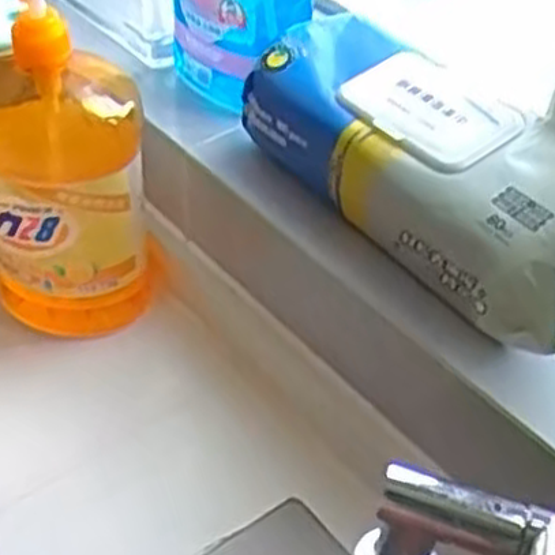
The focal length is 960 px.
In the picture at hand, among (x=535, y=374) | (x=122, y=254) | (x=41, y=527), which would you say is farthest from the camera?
(x=122, y=254)

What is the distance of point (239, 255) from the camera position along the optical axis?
695mm

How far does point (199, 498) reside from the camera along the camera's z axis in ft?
1.963

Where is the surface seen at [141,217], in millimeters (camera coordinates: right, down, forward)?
(-94, -41, 653)

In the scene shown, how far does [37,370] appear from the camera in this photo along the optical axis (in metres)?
0.676

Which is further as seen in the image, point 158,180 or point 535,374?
point 158,180

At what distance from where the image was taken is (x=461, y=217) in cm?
50.0

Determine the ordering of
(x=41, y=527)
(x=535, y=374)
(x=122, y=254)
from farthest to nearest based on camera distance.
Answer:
1. (x=122, y=254)
2. (x=41, y=527)
3. (x=535, y=374)

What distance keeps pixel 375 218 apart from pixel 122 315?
0.230 meters

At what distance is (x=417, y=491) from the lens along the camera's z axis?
43.1 centimetres

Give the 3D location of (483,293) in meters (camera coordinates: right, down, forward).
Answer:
(0.104, 0.008, 0.498)

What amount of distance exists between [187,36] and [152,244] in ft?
0.505

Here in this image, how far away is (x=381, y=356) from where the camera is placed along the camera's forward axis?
2.100 feet

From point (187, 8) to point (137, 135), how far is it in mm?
111

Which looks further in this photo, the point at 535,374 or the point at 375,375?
the point at 375,375

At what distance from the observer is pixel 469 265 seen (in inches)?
19.70

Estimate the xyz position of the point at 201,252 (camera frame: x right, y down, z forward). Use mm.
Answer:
(-56, -18, 707)

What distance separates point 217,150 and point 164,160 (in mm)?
37

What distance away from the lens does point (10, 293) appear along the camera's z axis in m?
0.689

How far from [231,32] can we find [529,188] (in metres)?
0.238

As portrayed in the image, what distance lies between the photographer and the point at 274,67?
592mm

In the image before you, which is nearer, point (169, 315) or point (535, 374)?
point (535, 374)

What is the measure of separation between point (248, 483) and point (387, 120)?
0.238 metres
